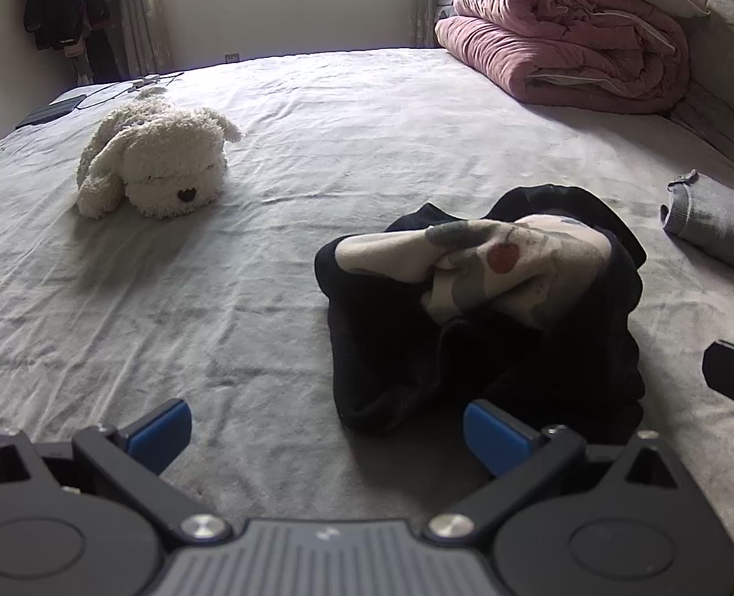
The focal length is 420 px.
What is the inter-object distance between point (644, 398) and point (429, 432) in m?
0.156

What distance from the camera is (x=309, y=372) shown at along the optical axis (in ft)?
0.883

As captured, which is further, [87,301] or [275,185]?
[275,185]

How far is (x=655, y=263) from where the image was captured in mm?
354

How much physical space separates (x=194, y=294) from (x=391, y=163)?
0.300 metres

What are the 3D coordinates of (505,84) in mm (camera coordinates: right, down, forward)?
(296, -439, 770)

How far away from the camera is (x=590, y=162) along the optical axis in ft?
1.734

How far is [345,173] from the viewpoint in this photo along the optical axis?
49.0 cm

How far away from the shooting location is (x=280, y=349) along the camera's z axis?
0.933ft

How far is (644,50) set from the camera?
69.8 centimetres

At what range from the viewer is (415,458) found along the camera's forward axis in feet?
0.726

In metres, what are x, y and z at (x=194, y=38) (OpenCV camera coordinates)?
(-0.952, -1.508, 1.970)

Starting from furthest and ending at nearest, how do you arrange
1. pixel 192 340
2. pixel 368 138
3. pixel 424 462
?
pixel 368 138, pixel 192 340, pixel 424 462

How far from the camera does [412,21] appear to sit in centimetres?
187.4

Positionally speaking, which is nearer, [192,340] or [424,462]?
[424,462]

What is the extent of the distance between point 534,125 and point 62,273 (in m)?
0.714

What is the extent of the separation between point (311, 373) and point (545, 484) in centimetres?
20.7

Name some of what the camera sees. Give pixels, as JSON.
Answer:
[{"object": "folded grey garment", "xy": [730, 226]}]
